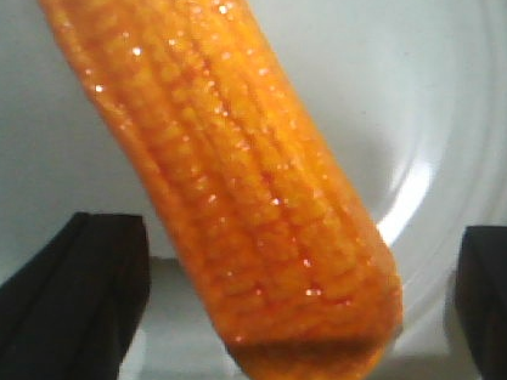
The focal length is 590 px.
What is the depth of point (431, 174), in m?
0.161
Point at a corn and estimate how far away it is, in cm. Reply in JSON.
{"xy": [285, 255], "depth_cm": 11.6}
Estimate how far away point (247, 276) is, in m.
0.117
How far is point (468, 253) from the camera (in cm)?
10.5
